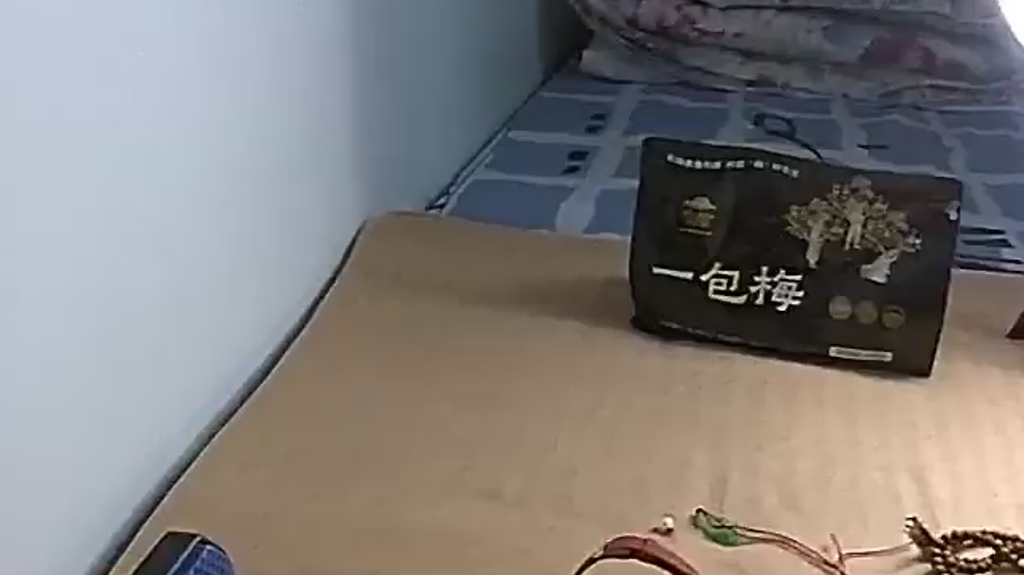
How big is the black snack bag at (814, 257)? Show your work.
Real span: about 23.4 cm
Edges: (632, 229), (948, 278)
Apparent span = sqrt((948 - 632)^2 + (278 - 229)^2) = 320 px
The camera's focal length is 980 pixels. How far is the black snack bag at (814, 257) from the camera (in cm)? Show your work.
Depth = focal length * real span / apparent span = 980 * 23.4 / 320 = 71.7 cm
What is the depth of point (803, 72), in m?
1.411
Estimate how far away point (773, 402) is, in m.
0.667
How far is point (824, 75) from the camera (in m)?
1.412
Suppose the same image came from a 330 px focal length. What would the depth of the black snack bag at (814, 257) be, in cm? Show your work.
Depth = focal length * real span / apparent span = 330 * 23.4 / 320 = 24.1 cm
